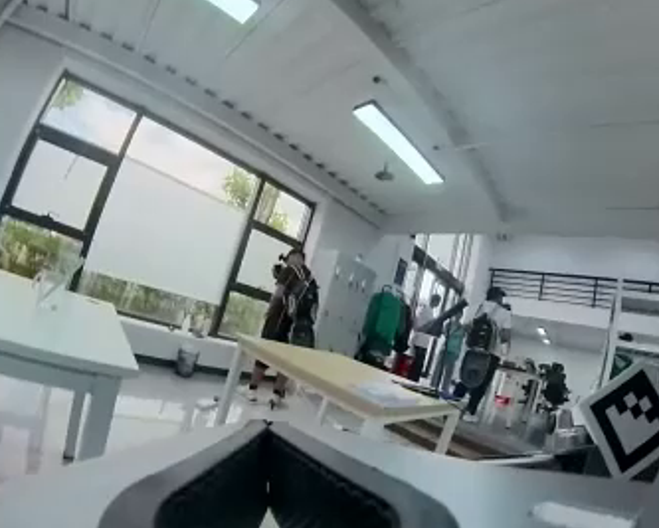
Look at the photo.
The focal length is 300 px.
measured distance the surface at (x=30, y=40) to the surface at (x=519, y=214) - 5.53 m
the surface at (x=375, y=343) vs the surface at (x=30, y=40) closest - the surface at (x=30, y=40)
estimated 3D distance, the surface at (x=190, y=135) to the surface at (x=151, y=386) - 2.63 m
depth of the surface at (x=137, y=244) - 2.63 m
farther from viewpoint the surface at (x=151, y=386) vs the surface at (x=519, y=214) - the surface at (x=519, y=214)
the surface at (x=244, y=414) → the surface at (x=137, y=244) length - 1.99 m
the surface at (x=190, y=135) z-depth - 2.93 m
